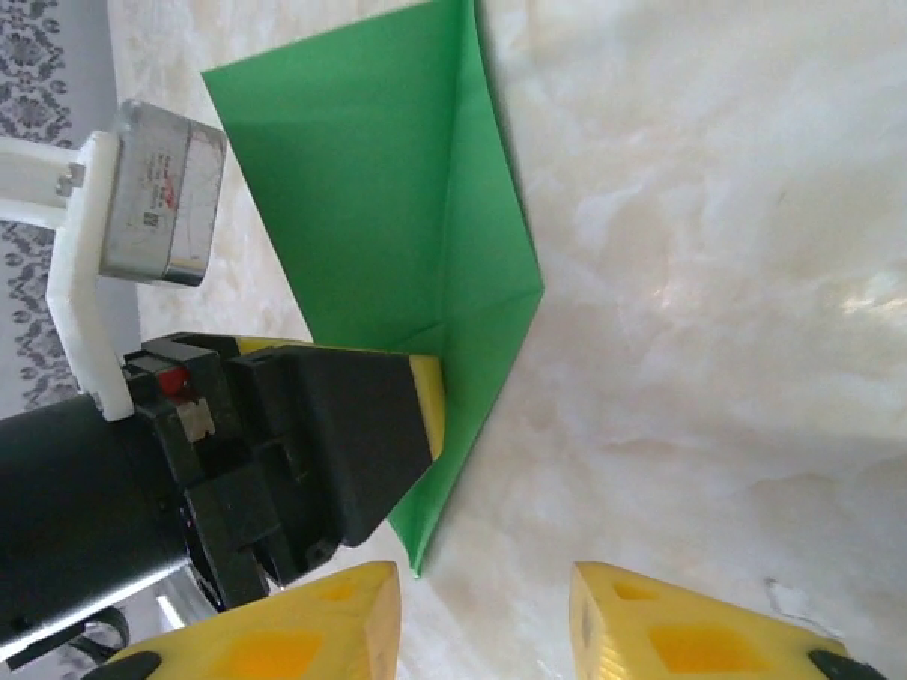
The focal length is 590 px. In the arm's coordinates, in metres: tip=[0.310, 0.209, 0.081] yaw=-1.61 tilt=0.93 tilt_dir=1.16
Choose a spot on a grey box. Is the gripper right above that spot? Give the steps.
Grey box: at (160, 193)
Going straight down, the gripper lands at: (725, 488)
Error right in the image ≈ -0.107 m
Error up in the image ≈ 0.071 m
Image right, in the arm's axes = (cos(yaw), sin(yaw)) = (cos(-1.61), sin(-1.61)) = (-0.039, -0.999)
Image up, in the arm's axes = (-sin(yaw), cos(yaw)) = (0.999, -0.039)
Move = error right × image right + error up × image up = -0.107 × (-0.039, -0.999) + 0.071 × (0.999, -0.039) = (0.075, 0.104) m
Goal = tip + move = (0.310, 0.209) + (0.075, 0.104) = (0.385, 0.313) m
Length of the move = √(0.075² + 0.104²) = 0.128 m
Lined up (within 0.02 m)? 0.128 ≥ 0.02, so no
